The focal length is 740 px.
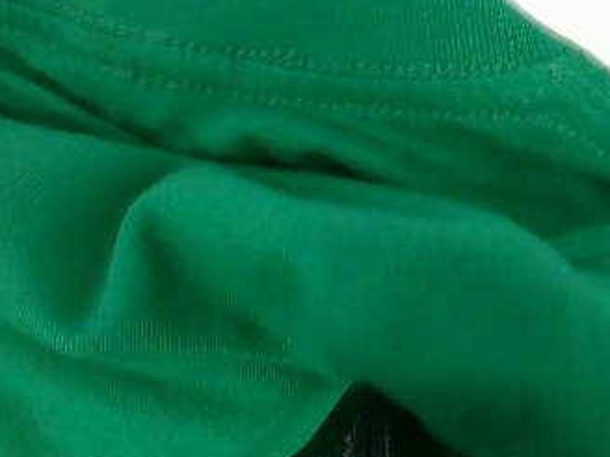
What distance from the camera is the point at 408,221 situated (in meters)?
0.125

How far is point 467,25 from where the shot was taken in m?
0.122

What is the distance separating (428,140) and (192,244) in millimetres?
46

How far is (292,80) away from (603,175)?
5.7cm

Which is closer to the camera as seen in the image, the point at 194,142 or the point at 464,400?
the point at 464,400

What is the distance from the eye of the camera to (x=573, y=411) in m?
0.119

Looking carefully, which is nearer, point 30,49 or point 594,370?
point 594,370

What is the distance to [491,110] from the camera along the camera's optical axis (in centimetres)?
12.3

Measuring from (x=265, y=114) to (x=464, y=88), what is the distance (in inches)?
1.42

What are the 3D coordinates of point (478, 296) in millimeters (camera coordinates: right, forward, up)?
(28, 117, -11)

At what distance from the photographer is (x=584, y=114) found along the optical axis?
119 millimetres

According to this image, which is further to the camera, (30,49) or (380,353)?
(30,49)

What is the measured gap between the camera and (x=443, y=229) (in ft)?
0.403

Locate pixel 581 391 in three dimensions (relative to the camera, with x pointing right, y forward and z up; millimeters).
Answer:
(47, 118, -27)

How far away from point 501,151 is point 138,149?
6.7 cm

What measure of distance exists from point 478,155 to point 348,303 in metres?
0.035

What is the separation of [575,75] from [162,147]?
3.02 inches

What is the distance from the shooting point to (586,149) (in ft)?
0.397

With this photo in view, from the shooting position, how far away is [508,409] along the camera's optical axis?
0.395 feet

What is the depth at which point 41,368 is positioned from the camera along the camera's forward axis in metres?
0.155

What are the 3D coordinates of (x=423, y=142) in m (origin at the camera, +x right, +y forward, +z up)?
(0.021, 0.130, 0.015)
